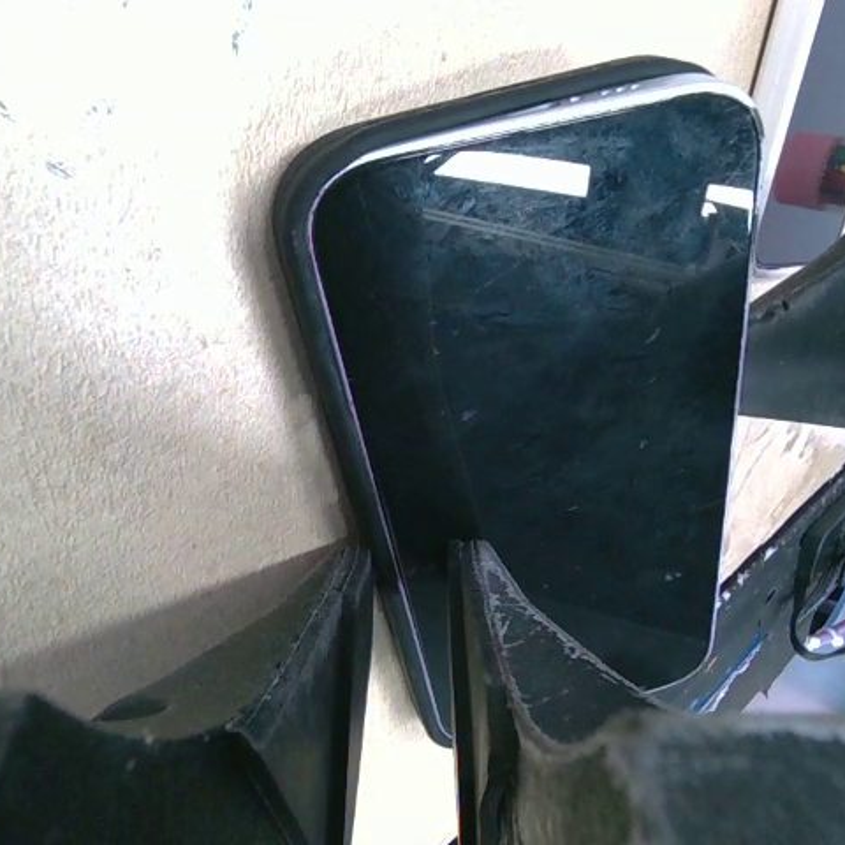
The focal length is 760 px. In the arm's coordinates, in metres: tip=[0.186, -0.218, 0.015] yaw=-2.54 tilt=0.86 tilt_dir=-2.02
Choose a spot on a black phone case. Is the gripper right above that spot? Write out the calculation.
Black phone case: pixel (356, 139)
Spot straight below the gripper: (413, 557)
Offset right in the image ≈ -0.011 m
Offset up in the image ≈ 0.078 m
Image right, in the arm's axes = (cos(yaw), sin(yaw)) = (cos(-2.54), sin(-2.54)) = (-0.824, -0.566)
Image up, in the arm's axes = (-sin(yaw), cos(yaw)) = (0.566, -0.824)
Move = offset right × image right + offset up × image up = -0.011 × (-0.824, -0.566) + 0.078 × (0.566, -0.824) = (0.053, -0.058) m
Target = tip + move = (0.186, -0.218) + (0.053, -0.058) = (0.239, -0.276) m
Length of the move = √(0.053² + (-0.058)²) = 0.079 m
Lined up (within 0.02 m)? 0.079 ≥ 0.02, so no
